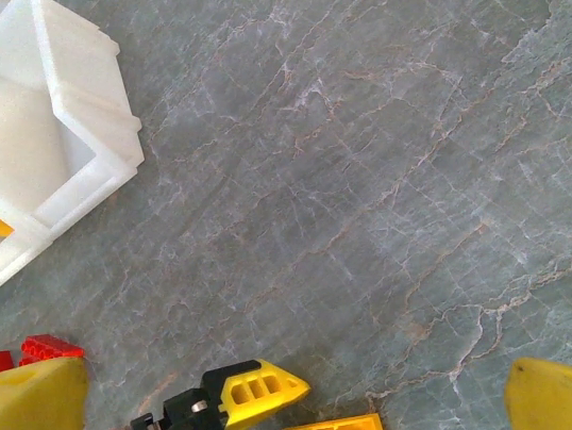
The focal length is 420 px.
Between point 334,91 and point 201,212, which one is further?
point 201,212

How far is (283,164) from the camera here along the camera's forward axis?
0.925 ft

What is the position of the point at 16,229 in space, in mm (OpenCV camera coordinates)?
(-231, 12, 359)

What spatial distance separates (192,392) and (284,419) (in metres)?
0.084

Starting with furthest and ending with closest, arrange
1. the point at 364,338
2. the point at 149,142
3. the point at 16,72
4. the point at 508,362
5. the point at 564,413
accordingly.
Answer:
1. the point at 16,72
2. the point at 149,142
3. the point at 364,338
4. the point at 508,362
5. the point at 564,413

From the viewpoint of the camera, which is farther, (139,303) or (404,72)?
(139,303)

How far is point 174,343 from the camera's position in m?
0.314

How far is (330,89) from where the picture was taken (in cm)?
27.0

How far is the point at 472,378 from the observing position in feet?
0.668

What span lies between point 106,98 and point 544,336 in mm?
349

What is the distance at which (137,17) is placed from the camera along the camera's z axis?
1.288 feet

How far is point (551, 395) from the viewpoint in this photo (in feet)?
0.251

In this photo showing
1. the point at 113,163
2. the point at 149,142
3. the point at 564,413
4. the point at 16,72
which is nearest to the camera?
the point at 564,413

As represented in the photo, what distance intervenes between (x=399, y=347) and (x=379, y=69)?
0.164m

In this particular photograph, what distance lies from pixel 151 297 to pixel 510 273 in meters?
0.258

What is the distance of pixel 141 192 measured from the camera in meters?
0.356

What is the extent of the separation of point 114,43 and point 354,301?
326 mm

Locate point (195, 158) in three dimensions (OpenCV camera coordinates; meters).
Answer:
(-0.071, -0.044, 0.327)

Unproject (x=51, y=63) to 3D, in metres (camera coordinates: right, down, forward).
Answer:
(-0.173, -0.112, 0.309)

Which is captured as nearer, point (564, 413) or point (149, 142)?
point (564, 413)

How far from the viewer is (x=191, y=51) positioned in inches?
13.60

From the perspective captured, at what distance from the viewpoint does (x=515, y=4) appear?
217 mm

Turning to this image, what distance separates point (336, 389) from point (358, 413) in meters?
0.018
